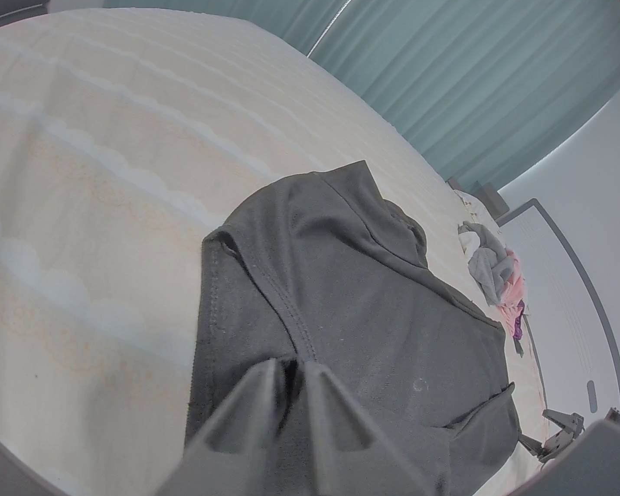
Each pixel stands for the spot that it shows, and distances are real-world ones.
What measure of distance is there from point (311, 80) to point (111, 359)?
704 millimetres

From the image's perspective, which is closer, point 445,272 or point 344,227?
point 344,227

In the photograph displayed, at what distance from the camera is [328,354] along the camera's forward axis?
0.432 feet

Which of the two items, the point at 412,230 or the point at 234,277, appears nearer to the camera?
the point at 234,277

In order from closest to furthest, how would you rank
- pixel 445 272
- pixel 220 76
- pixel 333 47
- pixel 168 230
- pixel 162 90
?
pixel 168 230 < pixel 162 90 < pixel 220 76 < pixel 445 272 < pixel 333 47

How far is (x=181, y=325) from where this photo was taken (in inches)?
3.60

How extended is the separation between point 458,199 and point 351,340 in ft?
4.414

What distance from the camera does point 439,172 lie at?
1.541 meters

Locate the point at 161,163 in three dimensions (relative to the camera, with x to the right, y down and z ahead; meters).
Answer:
(-0.098, -0.057, 0.126)

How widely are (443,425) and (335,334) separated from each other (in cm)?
15.2

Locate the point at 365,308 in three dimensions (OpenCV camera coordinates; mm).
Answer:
(45, 48, 176)

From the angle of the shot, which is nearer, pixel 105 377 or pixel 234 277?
pixel 105 377

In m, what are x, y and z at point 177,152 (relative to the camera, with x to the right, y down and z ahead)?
(-0.094, -0.070, 0.139)

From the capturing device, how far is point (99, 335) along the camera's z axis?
0.066m

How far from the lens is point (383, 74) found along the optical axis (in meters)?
1.105

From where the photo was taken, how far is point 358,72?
1.120 meters

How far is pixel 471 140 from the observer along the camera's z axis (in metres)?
1.300

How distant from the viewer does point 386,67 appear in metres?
1.073

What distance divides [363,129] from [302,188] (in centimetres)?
43.8

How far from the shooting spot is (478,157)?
1379 mm

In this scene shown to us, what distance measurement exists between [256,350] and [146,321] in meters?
0.055

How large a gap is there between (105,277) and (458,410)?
31.6 centimetres

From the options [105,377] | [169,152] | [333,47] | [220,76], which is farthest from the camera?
[333,47]
